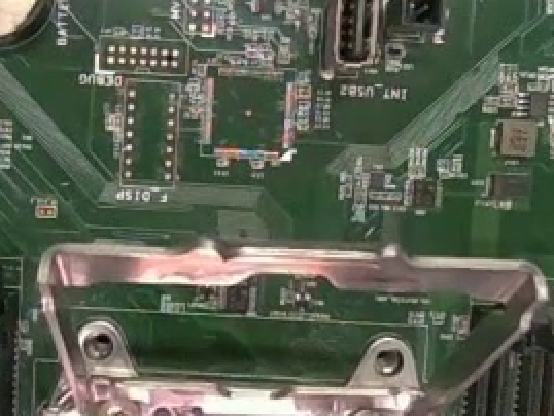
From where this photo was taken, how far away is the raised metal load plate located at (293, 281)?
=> around 160 mm
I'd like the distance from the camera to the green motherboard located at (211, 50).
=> around 156 mm
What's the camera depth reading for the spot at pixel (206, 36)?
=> around 156 mm
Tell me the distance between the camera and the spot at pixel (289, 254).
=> around 158 mm
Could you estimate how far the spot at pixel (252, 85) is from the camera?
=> around 157 mm
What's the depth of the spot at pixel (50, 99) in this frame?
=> around 152 mm
